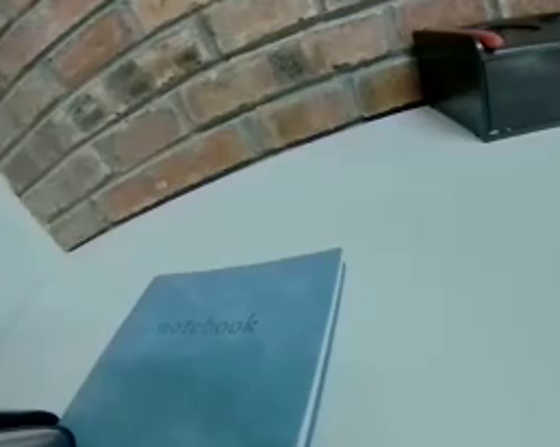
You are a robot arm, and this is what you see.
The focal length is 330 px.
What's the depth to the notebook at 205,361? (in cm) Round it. 15 cm.
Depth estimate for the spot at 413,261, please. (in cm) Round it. 17 cm.
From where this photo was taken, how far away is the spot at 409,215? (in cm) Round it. 21 cm.
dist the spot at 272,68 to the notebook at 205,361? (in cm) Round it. 32 cm.
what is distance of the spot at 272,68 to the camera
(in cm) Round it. 36 cm.
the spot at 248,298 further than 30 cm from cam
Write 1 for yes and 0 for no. 0
